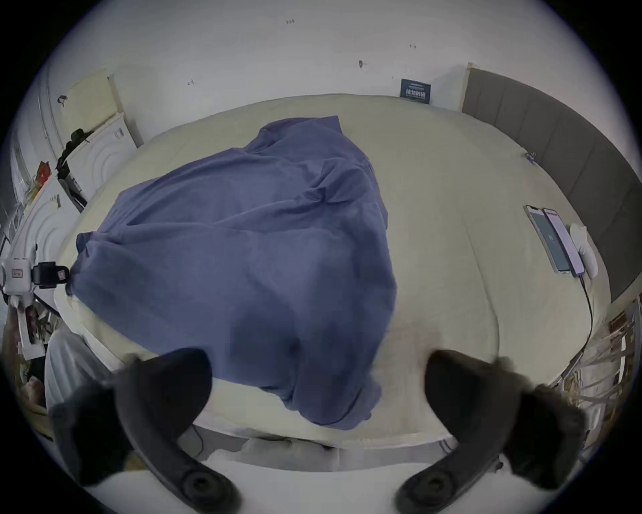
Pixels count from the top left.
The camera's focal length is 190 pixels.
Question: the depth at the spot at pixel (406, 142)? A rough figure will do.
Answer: ~0.38 meters

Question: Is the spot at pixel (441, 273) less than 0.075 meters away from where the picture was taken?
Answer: No

